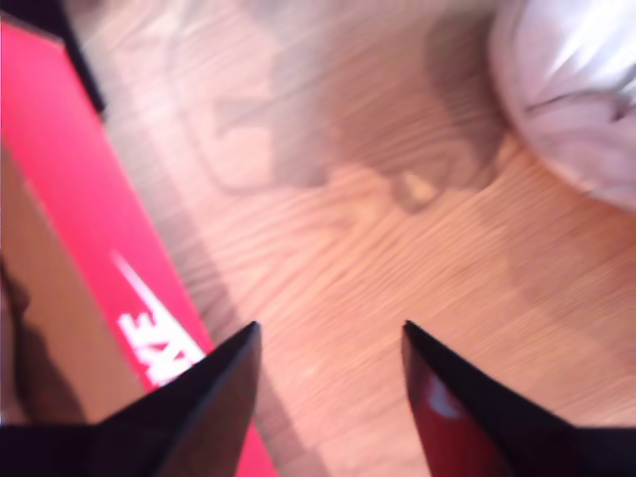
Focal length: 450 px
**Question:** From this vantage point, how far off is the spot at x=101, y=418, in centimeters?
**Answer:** 27.6

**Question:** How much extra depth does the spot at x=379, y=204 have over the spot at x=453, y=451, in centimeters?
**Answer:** 17.0

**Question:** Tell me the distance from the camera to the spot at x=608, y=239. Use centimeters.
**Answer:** 25.9

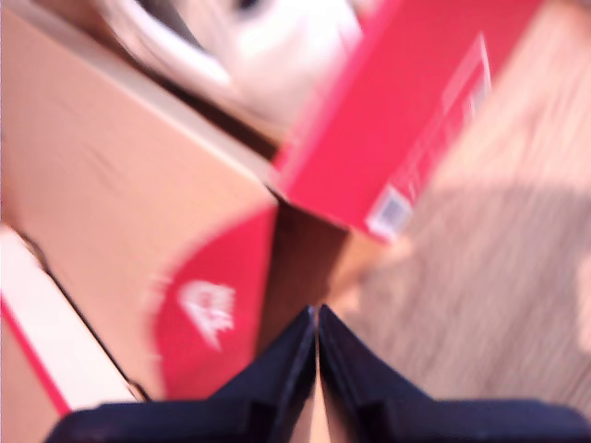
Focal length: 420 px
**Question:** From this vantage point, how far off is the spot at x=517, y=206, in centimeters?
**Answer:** 20.0

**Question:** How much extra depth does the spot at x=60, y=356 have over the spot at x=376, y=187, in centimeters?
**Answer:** 12.6

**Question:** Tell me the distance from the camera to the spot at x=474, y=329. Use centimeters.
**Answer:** 20.0

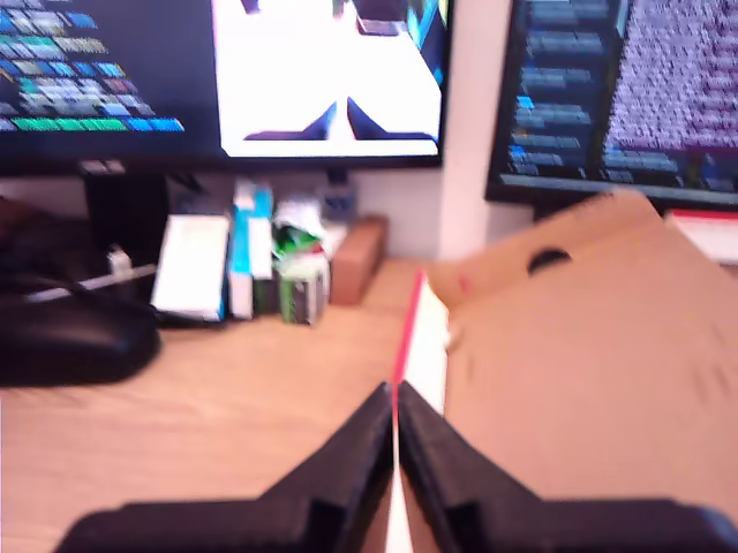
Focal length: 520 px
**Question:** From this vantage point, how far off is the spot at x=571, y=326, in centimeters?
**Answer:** 35.8

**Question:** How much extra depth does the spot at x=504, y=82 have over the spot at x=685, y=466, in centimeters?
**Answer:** 24.1

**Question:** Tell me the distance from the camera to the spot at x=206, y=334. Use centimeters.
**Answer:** 46.0

